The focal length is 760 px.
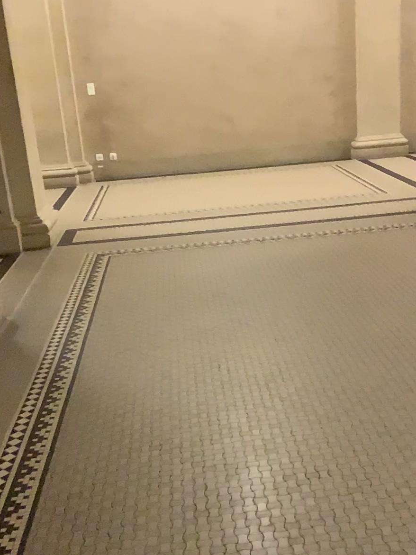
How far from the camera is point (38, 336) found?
4.20 meters

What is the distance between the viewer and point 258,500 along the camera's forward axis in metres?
2.45

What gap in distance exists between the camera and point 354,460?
2629 mm

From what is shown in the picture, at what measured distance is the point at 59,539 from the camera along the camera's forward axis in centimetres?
234

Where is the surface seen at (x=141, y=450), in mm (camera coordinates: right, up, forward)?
(-254, -660, 2860)

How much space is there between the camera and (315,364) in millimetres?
3481

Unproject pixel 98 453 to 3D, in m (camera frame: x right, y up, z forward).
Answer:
(-0.42, -0.67, 2.86)

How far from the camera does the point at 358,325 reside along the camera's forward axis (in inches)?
155

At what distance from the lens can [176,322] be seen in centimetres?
424

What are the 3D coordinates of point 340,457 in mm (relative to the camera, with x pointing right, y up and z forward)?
(473, -643, 2662)

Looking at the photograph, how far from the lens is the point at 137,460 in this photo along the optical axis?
278 cm

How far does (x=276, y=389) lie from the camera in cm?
326
